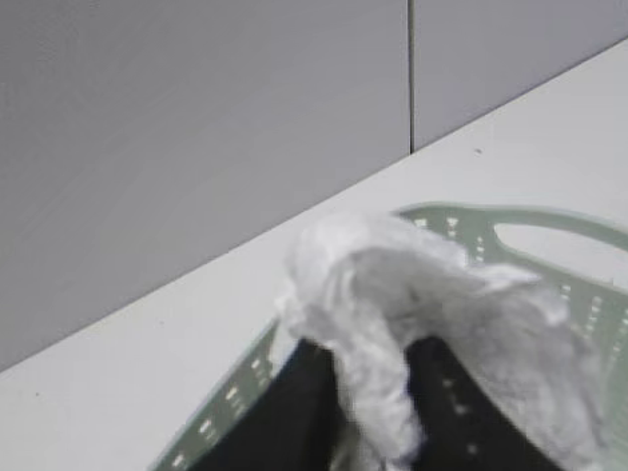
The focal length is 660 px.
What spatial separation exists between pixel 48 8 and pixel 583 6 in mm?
359

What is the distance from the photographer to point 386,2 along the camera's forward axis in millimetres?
364

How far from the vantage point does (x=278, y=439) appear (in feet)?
0.28

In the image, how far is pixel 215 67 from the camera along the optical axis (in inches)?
13.01

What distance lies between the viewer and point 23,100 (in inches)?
11.48

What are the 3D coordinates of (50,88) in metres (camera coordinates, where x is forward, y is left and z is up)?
(0.294, 0.114, 0.064)

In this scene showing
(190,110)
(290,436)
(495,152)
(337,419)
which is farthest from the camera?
(495,152)

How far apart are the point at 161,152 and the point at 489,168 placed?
0.20 metres

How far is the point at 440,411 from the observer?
0.09 metres

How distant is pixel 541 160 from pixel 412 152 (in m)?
0.09

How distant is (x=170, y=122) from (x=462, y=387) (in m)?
0.27

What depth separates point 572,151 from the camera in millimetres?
407

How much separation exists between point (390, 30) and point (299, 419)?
0.33 meters

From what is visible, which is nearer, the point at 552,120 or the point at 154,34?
the point at 154,34

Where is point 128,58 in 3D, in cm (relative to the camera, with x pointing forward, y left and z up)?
(30.4, 8.4, 8.1)

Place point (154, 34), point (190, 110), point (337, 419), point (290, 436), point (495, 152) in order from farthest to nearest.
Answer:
1. point (495, 152)
2. point (190, 110)
3. point (154, 34)
4. point (337, 419)
5. point (290, 436)

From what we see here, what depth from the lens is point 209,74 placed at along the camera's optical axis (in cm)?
33.1

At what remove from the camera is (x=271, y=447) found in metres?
0.08

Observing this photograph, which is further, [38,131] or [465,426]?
[38,131]

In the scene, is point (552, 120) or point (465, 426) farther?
point (552, 120)

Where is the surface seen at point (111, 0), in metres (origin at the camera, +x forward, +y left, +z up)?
(0.284, 0.086, 0.100)

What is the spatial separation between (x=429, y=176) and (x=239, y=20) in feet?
0.53

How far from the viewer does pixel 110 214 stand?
0.35m
